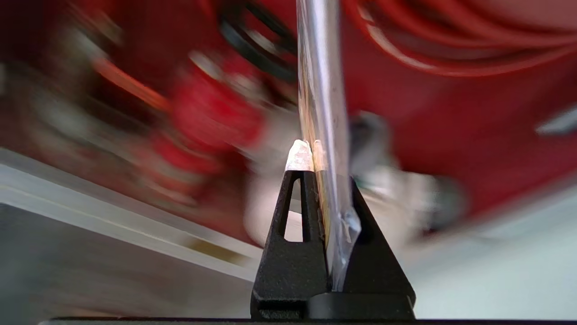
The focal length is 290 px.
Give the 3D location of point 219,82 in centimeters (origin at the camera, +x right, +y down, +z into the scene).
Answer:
(-7.8, -8.8, 31.8)

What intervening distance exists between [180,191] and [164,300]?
0.292 m

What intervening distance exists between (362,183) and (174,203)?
27.1 centimetres

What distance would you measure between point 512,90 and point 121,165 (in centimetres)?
56.8

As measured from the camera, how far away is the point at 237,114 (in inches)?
13.02

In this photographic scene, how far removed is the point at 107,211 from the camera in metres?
0.370

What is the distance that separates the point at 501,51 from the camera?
1.064 ft

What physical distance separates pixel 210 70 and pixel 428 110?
0.326 meters

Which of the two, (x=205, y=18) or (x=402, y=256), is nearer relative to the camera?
(x=205, y=18)

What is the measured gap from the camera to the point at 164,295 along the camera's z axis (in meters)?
0.547

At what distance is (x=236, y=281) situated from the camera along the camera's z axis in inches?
19.83

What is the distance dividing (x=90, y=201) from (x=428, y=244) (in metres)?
0.510

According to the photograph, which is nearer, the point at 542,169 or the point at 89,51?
the point at 89,51

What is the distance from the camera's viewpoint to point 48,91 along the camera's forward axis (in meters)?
0.322

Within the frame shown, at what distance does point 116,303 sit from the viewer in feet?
1.879

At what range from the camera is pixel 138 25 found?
0.319 metres

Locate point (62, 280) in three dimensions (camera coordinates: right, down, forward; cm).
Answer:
(-39.9, 20.6, 50.3)

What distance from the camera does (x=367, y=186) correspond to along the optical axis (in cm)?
43.0

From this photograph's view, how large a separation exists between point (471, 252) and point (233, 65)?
1.405 ft

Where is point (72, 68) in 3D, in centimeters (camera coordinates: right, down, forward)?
(-23.8, -10.4, 31.5)

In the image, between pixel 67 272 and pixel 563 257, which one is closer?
pixel 563 257
